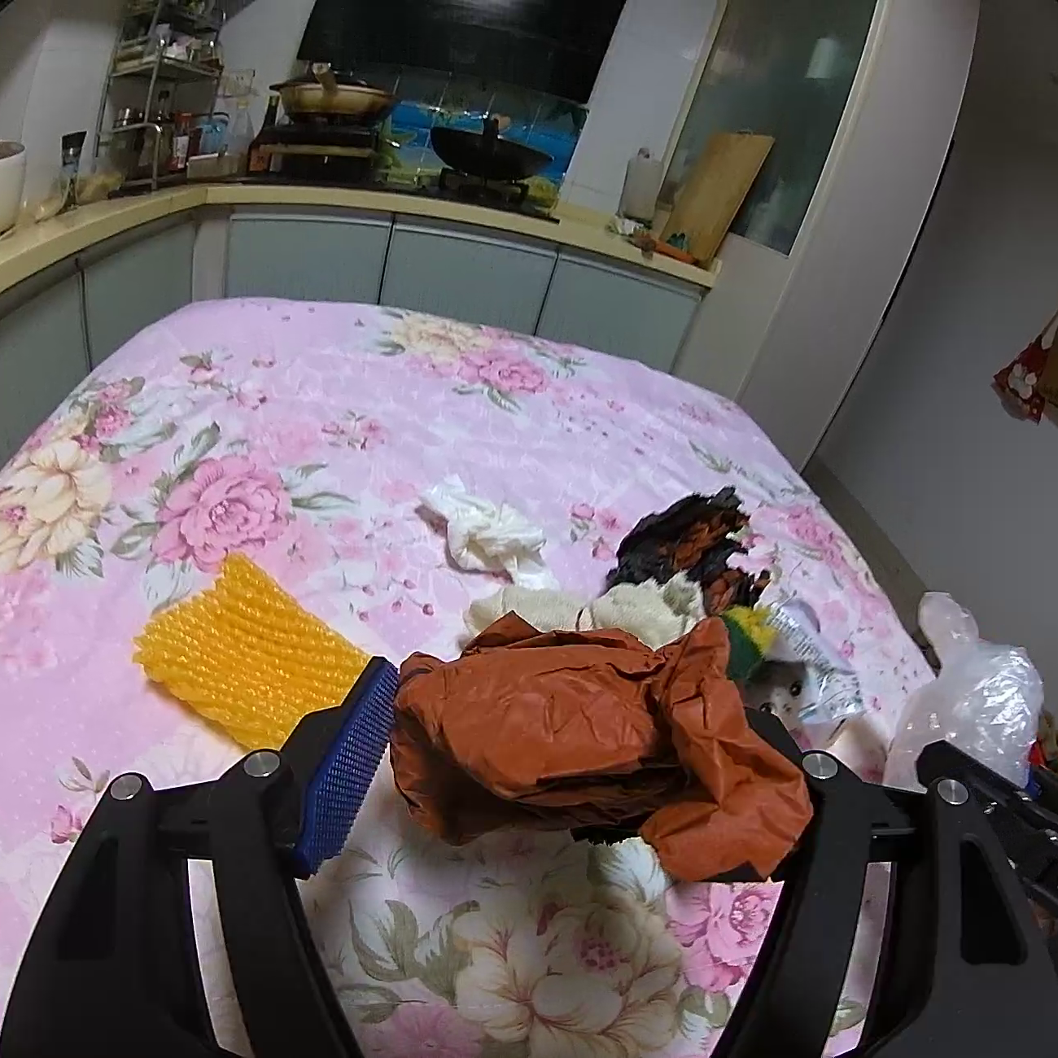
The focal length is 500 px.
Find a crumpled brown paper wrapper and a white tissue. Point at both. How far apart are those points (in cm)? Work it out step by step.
Crumpled brown paper wrapper: at (586, 725), depth: about 8.2 cm
White tissue: at (486, 530), depth: about 23.5 cm
Difference in the image plane: about 4.9 cm
Depth difference = 23.5 - 8.2 = 15.3 cm
Distance = sqrt(difference in the image plane^2 + depth difference^2) = sqrt(4.9^2 + 15.3^2) = 16.1 cm
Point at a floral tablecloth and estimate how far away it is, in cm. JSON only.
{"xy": [290, 408], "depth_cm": 29.4}
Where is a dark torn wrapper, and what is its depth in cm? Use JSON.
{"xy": [690, 539], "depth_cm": 22.2}
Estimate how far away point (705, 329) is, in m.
1.08
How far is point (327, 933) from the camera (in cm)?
10.6
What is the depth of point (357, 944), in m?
0.11
